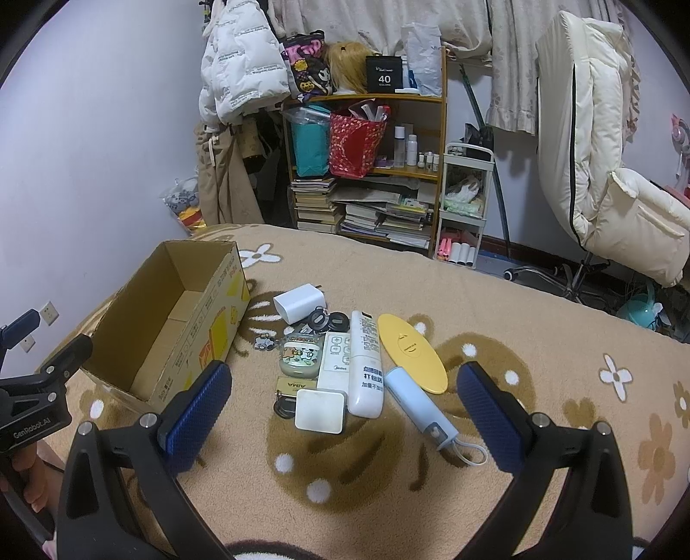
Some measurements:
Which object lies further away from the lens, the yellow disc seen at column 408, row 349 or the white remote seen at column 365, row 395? the yellow disc
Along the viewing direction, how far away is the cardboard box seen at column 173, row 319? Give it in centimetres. about 37.3 centimetres
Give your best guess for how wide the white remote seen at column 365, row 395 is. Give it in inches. about 1.4 inches
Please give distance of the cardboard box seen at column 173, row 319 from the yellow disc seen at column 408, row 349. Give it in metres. about 0.368 metres
